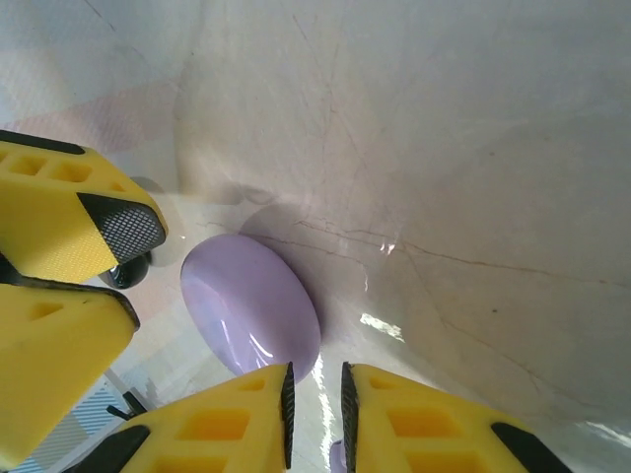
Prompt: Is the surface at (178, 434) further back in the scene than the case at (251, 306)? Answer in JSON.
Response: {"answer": false}

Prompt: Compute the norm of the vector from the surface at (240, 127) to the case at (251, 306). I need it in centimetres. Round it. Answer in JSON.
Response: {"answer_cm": 4}

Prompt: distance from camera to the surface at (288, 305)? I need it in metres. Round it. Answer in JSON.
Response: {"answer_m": 0.10}

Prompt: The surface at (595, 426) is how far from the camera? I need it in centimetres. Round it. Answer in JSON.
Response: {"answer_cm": 7}

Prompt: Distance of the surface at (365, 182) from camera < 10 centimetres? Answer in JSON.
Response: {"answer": true}

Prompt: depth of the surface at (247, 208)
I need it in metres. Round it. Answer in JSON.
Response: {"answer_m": 0.11}

